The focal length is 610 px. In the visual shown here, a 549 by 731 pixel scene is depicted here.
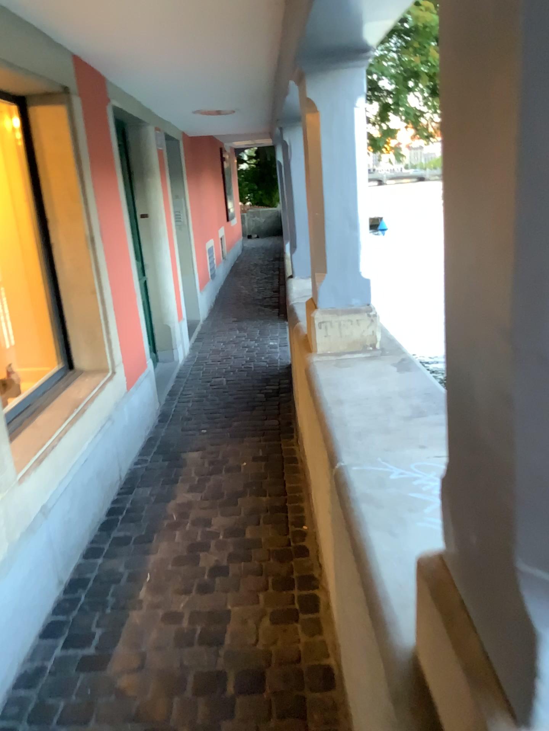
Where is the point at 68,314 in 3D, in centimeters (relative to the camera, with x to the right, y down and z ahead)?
(-105, -22, 312)

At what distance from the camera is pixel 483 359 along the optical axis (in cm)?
58

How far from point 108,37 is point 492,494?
274cm

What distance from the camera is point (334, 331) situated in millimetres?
2475

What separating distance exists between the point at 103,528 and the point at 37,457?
0.61 metres

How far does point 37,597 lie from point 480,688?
1784 millimetres

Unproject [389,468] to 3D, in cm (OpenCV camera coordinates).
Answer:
(28, 27, 148)

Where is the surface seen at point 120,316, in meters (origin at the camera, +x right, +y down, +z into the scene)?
(-0.85, -0.22, 3.35)

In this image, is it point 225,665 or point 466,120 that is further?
point 225,665

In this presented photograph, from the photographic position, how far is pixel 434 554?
0.88 metres

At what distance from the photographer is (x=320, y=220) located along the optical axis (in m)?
2.42

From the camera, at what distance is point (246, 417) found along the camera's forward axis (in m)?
3.87

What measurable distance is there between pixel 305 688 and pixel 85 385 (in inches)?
69.9

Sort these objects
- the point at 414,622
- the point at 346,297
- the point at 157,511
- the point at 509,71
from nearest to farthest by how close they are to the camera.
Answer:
the point at 509,71
the point at 414,622
the point at 346,297
the point at 157,511

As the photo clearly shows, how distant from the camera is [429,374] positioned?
212 cm

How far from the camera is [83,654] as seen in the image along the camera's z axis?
75.8 inches

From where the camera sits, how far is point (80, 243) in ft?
10.00

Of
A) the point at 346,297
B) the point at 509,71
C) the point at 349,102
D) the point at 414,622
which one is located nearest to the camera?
the point at 509,71

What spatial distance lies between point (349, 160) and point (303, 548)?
153 cm

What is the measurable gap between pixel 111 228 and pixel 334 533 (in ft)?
7.39

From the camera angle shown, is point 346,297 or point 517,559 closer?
point 517,559

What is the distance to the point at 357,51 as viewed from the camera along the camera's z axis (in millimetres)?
2039
